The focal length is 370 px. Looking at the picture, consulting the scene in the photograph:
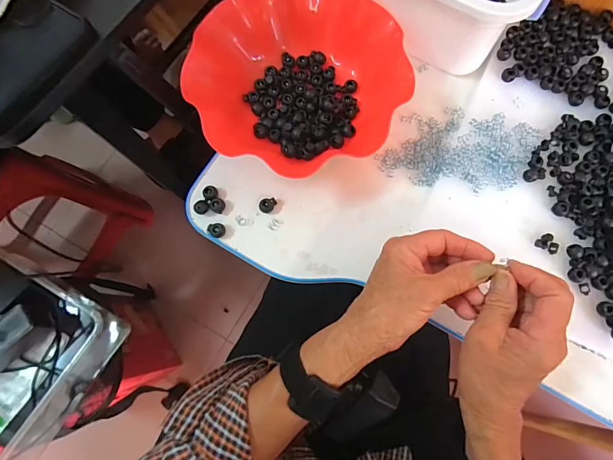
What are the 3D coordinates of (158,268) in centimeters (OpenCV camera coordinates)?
(-39.8, 10.3, 106.9)

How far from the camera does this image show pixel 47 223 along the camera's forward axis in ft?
3.76

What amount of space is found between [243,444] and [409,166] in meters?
0.31

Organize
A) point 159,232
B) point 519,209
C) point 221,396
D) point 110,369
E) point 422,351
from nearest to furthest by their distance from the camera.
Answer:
point 221,396, point 519,209, point 422,351, point 110,369, point 159,232

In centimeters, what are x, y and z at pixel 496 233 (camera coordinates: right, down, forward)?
(20.5, 0.4, 37.1)

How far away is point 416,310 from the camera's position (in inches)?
10.66

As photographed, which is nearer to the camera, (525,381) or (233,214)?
(525,381)

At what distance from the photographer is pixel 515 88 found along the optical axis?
0.40m

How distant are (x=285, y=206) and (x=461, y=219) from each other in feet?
0.63

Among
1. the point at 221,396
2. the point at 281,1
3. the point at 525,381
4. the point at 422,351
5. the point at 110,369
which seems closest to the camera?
the point at 525,381

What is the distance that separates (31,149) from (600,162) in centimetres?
131.7

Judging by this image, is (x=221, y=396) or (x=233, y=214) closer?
(x=221, y=396)

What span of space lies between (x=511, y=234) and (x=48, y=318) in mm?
743

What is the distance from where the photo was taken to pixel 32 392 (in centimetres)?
69.3

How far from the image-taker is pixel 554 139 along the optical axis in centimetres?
38.3

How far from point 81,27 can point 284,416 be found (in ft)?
1.24

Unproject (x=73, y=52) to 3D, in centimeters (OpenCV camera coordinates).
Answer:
(-20.2, -15.7, 34.8)

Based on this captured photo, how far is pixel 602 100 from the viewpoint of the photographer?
1.266 ft

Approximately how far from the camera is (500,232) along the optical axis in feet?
1.22

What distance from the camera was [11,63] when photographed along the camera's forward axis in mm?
349

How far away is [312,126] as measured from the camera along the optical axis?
0.41 m

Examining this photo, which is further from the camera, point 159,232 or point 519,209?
point 159,232

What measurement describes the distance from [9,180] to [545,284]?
882mm
